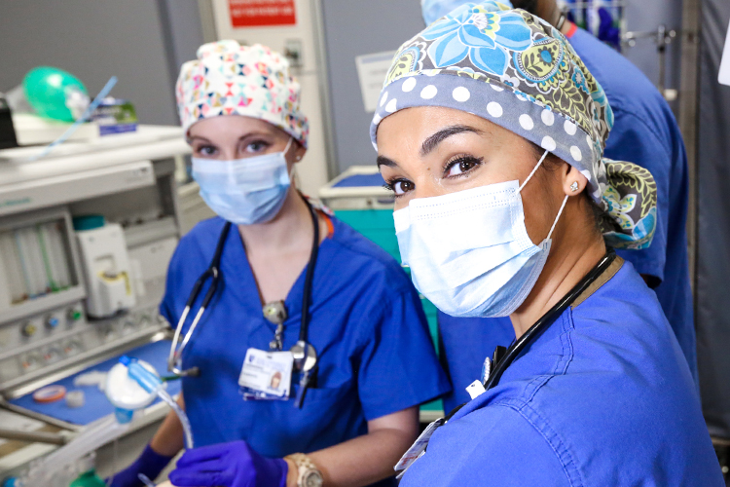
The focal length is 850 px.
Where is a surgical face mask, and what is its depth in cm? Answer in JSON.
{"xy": [473, 248], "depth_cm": 83.5}
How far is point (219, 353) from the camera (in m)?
1.182
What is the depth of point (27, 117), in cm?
147.8
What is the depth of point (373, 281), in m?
1.138
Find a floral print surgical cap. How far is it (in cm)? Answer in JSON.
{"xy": [240, 87], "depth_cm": 117.5}
